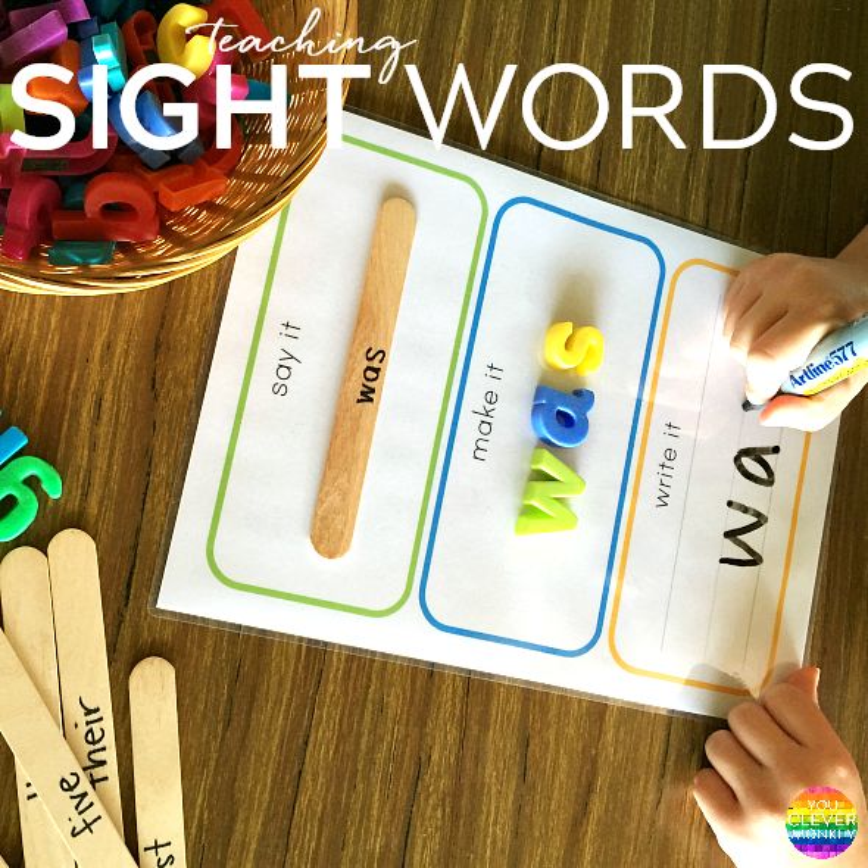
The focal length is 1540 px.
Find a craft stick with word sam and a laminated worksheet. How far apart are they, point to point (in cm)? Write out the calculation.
Craft stick with word sam: pixel (364, 381), depth ≈ 66.4 cm
Laminated worksheet: pixel (470, 445), depth ≈ 68.0 cm
Gap across the image ≈ 5.4 cm
Depth gap = 68.0 - 66.4 = 1.6 cm
Straight-line distance = sqrt(gap across the image^2 + depth gap^2) = sqrt(5.4^2 + 1.6^2) = 5.6 cm
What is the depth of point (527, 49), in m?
0.71
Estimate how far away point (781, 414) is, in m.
0.72
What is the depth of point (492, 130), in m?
0.70
